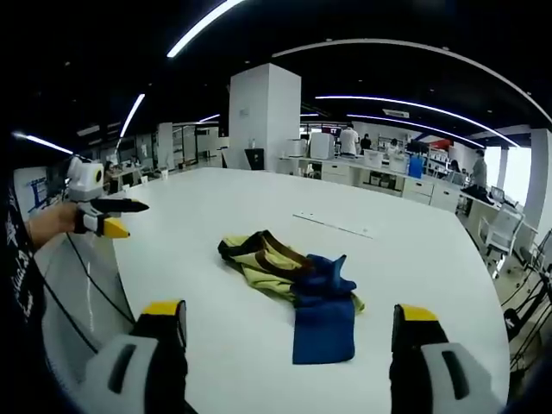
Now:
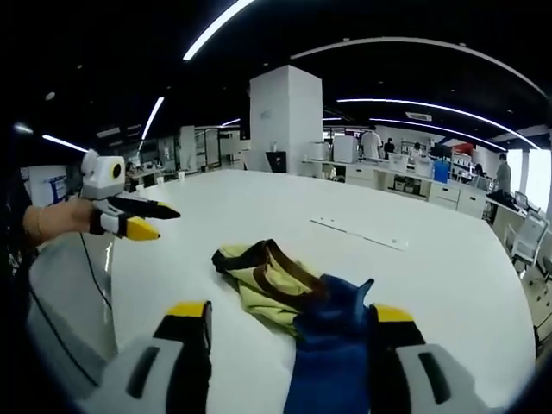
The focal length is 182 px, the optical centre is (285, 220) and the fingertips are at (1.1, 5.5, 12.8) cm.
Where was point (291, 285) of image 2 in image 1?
[286, 262]
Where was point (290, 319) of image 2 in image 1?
[287, 288]
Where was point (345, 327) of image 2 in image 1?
[328, 290]
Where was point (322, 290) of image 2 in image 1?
[309, 265]
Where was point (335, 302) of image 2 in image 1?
[319, 273]
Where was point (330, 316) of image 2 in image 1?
[317, 283]
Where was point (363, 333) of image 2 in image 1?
[342, 294]
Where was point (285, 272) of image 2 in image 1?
[279, 254]
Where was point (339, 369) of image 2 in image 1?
[328, 321]
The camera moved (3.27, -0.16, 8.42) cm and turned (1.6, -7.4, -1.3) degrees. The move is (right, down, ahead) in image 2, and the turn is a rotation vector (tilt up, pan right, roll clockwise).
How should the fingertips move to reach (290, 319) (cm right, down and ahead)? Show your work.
Match in image 1: (287, 288)
Lens distortion: too large to triangulate
Depth ≈ 21.5 cm
Right of the camera ≈ 0.6 cm
Down from the camera ≈ 13.1 cm
Offset = (right, down, depth) - fingertips = (0.6, 13.1, 21.5) - (1.1, 5.5, 12.8) = (-0.5, 7.6, 8.7) cm
Would the fingertips close on that exact spot? no
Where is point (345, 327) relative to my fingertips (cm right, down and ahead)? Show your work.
Match in image 1: (328, 290)
Lens distortion: too large to triangulate
Depth ≈ 18.2 cm
Right of the camera ≈ 7.1 cm
Down from the camera ≈ 12.8 cm
Offset = (right, down, depth) - fingertips = (7.1, 12.8, 18.2) - (1.1, 5.5, 12.8) = (6.0, 7.3, 5.4) cm
Would the fingertips close on that exact spot? no
